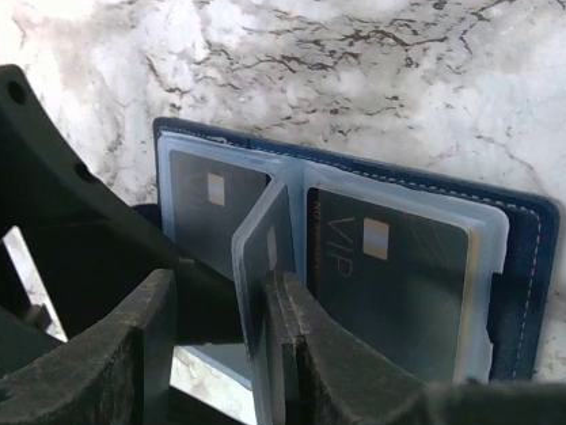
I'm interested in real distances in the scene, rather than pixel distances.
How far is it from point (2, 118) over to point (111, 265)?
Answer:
5.5 centimetres.
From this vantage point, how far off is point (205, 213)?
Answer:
22.3 centimetres.
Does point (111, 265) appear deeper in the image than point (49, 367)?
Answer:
Yes.
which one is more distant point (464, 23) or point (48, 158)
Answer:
Point (48, 158).
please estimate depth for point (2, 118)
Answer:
16.7 centimetres.
